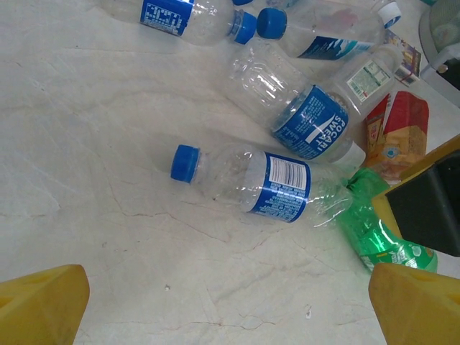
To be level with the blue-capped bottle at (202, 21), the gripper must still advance 236 millimeters.
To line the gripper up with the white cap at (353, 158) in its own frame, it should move 127 millimeters to the right and 37 millimeters down.
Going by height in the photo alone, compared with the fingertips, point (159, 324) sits lower.
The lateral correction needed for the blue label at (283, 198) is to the right.
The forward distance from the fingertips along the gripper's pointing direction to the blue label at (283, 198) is 128 millimeters.
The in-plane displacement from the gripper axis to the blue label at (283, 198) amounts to 46 millimeters to the right and 45 millimeters down.
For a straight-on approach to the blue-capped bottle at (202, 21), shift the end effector 23 millimeters to the left and 85 millimeters up.
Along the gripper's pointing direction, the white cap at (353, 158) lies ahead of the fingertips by 189 millimeters.
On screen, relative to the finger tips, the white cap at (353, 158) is higher.
